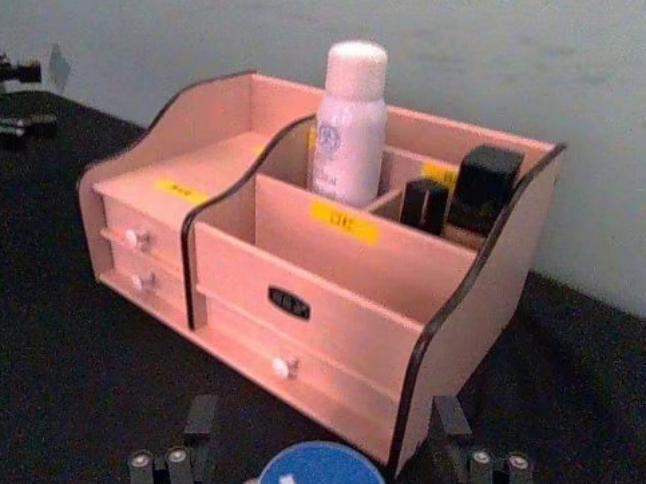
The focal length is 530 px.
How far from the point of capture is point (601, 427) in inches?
12.57

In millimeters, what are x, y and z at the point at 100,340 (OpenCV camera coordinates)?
(-155, 69, 360)

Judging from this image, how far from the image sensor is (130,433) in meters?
0.295

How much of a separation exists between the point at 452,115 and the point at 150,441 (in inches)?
14.06

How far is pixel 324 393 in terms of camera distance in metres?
0.320

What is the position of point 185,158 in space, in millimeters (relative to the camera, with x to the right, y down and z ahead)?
(-115, -69, 433)

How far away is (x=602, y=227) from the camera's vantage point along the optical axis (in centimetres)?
43.3

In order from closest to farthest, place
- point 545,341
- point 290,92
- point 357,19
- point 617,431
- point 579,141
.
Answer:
point 617,431
point 545,341
point 579,141
point 290,92
point 357,19

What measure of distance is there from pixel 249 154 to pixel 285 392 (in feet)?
0.711

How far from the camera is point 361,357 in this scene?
280 mm

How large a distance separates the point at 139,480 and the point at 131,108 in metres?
0.725

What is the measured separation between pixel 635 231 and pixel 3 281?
50.2 centimetres

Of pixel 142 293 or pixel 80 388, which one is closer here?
pixel 80 388

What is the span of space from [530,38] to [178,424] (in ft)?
1.226

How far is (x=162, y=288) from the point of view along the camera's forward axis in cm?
38.8

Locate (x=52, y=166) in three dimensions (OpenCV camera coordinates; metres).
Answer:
(-0.321, -0.090, 0.610)

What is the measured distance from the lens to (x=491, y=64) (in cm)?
43.4

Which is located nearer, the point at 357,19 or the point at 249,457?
the point at 249,457

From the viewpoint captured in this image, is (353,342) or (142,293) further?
(142,293)

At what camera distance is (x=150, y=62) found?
0.695 metres

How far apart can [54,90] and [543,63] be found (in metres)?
0.788

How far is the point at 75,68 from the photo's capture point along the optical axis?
81.1 centimetres

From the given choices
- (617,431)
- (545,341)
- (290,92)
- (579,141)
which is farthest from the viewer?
(290,92)
